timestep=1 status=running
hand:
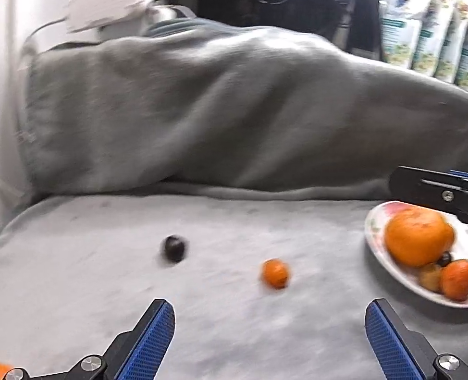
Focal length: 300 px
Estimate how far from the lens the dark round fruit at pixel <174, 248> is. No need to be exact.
Roughly 28 cm.
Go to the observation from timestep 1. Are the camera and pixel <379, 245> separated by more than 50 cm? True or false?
false
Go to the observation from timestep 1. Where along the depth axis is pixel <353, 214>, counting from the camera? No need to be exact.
Maybe 36 cm.
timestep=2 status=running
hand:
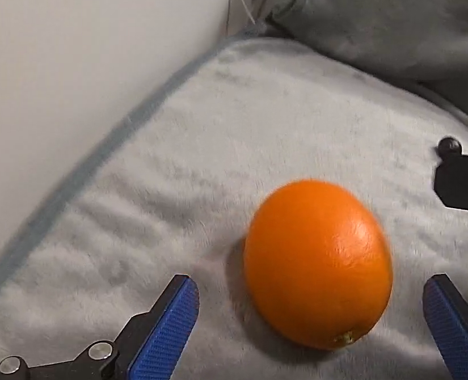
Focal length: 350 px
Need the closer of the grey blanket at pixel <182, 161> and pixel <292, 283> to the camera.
Pixel <292, 283>, it seems.
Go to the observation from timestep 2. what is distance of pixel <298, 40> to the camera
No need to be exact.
The depth is 36 cm.
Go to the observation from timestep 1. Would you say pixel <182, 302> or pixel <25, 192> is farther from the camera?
That would be pixel <25, 192>.
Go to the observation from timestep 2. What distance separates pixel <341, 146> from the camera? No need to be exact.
26 cm from the camera.
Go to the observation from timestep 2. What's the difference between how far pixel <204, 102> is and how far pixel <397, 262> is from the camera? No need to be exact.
It's 8 cm farther away.
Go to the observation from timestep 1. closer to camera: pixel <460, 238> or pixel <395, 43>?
Pixel <460, 238> is closest.
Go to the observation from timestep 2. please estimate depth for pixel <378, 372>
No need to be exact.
The camera is 13 cm from pixel <378, 372>.
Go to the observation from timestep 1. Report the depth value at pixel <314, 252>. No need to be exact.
The depth is 30 cm.
